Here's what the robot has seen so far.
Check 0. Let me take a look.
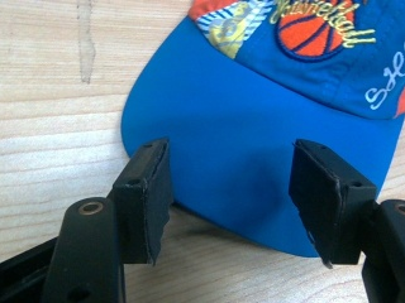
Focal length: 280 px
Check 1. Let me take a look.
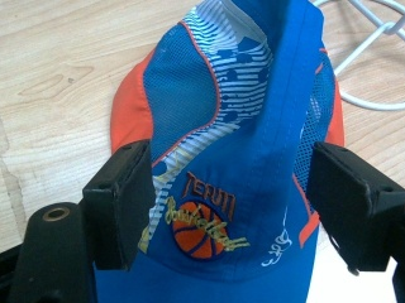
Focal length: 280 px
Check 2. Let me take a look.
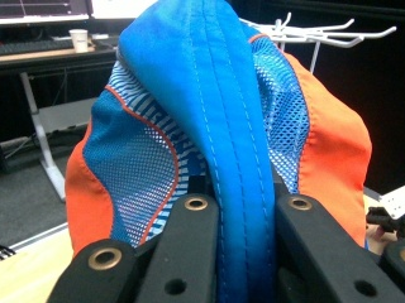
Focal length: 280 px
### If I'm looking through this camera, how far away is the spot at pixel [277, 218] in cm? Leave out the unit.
7.5

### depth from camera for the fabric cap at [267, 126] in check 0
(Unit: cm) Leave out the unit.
12.4

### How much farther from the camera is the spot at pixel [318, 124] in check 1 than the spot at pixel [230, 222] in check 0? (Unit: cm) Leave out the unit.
3.3

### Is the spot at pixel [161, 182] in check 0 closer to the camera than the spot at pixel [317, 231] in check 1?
yes

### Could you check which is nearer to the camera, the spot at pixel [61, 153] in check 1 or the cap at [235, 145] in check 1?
cap at [235, 145] in check 1

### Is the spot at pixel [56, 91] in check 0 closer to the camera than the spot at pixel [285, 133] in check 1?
no

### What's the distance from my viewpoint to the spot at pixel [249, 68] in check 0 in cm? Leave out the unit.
12.9

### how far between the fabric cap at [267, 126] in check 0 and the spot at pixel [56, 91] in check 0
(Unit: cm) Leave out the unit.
11.2

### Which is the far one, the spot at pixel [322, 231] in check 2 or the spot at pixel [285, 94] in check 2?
spot at pixel [285, 94] in check 2

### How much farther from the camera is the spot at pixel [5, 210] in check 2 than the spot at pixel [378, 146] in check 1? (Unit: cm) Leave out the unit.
120.0

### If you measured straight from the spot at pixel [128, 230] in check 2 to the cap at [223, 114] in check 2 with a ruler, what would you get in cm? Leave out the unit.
6.4

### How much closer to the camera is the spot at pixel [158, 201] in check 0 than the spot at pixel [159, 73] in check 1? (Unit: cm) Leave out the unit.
10.7

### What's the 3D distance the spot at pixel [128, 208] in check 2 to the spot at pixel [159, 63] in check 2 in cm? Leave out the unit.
6.1

